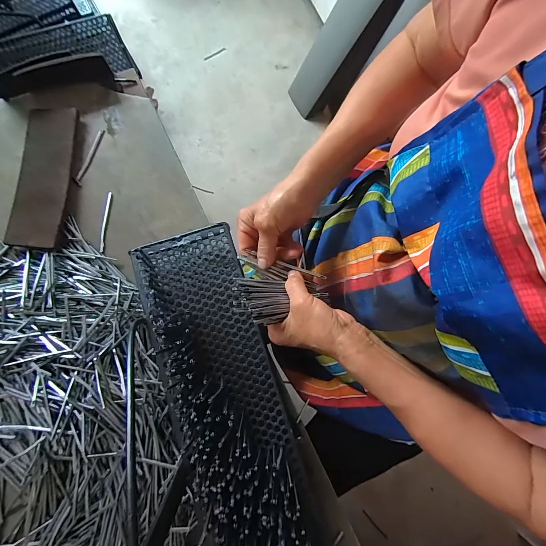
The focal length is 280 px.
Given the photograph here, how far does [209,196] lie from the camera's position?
3.385ft

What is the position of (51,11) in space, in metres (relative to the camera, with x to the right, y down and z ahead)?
(-0.537, -0.633, 0.661)

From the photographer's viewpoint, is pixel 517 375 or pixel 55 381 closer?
pixel 517 375

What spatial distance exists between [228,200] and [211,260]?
0.703m

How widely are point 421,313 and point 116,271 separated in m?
0.444

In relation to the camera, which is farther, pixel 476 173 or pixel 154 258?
pixel 154 258

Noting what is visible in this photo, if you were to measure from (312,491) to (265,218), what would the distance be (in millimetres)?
417

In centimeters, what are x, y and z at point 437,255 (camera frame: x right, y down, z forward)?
(11.3, -1.2, 19.6)

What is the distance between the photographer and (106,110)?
1.663 feet

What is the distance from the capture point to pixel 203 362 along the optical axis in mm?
383

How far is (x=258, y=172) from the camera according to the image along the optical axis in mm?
1072

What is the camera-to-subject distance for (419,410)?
0.911 ft

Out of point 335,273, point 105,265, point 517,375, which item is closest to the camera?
point 517,375

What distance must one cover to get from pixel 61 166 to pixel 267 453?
1.826ft

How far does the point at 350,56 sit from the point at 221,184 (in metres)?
0.594

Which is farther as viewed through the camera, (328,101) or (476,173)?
(328,101)

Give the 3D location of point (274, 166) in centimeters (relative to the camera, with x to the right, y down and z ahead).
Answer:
(0.5, -41.3, 108.1)

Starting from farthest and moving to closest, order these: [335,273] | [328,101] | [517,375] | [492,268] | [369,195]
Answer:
[328,101] → [335,273] → [369,195] → [517,375] → [492,268]

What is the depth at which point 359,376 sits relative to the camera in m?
0.292

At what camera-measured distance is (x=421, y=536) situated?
0.977m

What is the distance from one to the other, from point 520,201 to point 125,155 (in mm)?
557

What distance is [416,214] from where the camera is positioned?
23.0cm

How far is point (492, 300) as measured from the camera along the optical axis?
0.170 m
